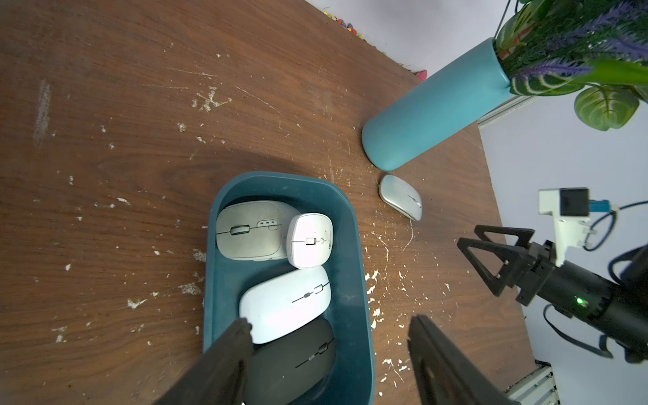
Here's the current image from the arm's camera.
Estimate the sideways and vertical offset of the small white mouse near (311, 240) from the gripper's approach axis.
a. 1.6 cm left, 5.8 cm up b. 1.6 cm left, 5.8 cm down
b
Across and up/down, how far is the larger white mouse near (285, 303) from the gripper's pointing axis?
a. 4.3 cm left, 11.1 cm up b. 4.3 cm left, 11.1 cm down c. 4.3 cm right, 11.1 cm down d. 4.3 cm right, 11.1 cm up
b
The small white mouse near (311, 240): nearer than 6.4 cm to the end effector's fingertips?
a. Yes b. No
b
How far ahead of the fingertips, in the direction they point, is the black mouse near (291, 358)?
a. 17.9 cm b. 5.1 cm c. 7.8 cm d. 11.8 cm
c
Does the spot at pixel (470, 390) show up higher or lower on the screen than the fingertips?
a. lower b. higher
a
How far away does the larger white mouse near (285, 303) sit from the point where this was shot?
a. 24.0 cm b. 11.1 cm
a
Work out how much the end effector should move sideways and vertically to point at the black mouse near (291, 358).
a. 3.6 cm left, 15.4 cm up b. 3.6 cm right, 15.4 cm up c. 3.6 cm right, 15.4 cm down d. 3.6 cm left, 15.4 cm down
d
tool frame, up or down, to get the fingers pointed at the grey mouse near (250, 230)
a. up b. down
b
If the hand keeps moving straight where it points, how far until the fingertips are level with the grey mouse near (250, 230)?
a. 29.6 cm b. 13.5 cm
b
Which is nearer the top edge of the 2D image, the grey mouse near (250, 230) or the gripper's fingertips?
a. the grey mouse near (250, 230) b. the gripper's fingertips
a
